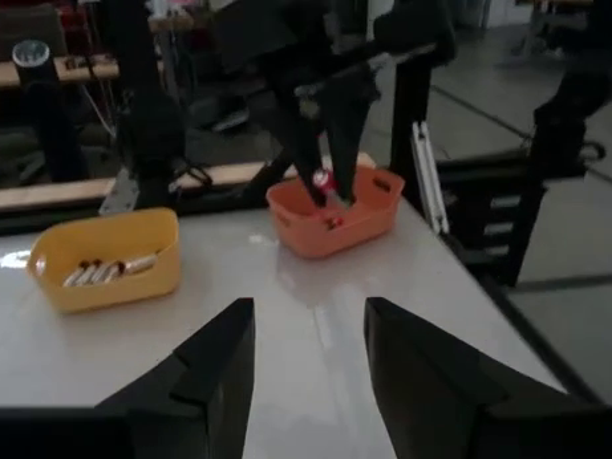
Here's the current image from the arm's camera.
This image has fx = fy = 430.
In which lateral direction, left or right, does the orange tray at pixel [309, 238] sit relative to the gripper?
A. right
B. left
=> A
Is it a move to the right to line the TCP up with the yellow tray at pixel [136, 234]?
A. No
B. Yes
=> A
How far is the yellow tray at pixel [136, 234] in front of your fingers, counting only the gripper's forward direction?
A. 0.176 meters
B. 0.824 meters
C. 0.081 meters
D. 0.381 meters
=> D
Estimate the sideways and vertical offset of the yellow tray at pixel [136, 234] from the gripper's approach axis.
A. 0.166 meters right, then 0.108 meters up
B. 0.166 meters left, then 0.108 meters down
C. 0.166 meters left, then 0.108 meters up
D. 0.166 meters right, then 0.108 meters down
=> B
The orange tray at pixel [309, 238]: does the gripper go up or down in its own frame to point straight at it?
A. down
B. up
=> A
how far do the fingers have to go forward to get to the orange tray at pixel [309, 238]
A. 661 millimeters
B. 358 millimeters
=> B
